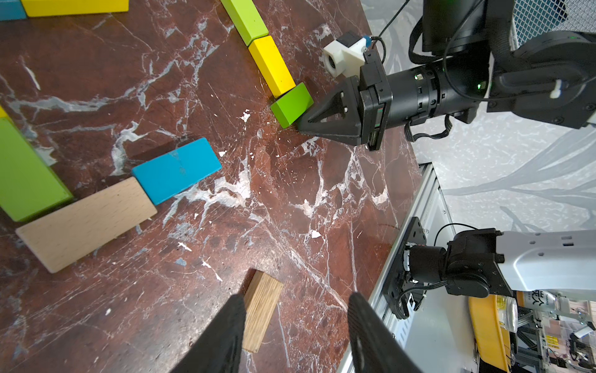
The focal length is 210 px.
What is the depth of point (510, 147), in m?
0.49
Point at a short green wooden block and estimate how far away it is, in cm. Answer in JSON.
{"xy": [292, 104], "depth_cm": 25.9}
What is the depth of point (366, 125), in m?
0.23
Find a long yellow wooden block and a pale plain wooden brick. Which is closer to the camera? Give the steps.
Long yellow wooden block: at (273, 66), depth: about 24.6 cm
Pale plain wooden brick: at (86, 223), depth: about 13.0 cm
Compare the depths: 13.0 < 24.6
Answer: pale plain wooden brick
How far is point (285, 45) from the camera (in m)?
0.28
